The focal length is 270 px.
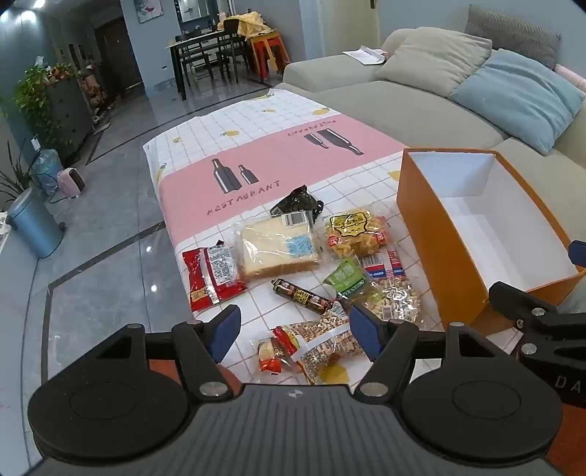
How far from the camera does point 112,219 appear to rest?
124.8cm

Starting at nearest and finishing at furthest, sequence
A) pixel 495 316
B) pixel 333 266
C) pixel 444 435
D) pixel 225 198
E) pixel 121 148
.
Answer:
1. pixel 444 435
2. pixel 495 316
3. pixel 333 266
4. pixel 225 198
5. pixel 121 148

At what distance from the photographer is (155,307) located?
85.5 cm

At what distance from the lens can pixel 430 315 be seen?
1.077ft

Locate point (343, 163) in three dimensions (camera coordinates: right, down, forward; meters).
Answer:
(0.110, -0.179, 0.590)

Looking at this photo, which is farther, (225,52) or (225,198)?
(225,52)

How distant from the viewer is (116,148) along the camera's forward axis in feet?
6.565

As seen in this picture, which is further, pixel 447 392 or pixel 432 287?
pixel 432 287

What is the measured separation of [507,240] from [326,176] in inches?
15.19

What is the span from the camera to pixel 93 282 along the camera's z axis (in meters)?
0.963

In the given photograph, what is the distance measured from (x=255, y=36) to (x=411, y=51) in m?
1.981

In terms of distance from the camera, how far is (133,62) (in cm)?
342.2

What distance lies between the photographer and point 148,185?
4.638 ft

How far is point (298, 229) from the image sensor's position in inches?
16.73

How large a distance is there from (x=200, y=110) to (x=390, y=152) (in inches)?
90.09

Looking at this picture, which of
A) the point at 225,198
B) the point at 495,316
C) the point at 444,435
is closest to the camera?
the point at 444,435

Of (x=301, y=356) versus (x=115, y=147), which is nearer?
(x=301, y=356)

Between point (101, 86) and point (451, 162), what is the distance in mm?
5277

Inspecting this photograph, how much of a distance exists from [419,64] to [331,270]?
3.375 ft

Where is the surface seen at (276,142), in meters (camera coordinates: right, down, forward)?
(-0.048, -0.267, 0.693)

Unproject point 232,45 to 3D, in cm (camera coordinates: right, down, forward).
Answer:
(-73.6, -233.4, 254.3)

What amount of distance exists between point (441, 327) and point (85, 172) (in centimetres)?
259.9

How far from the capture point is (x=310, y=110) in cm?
83.7
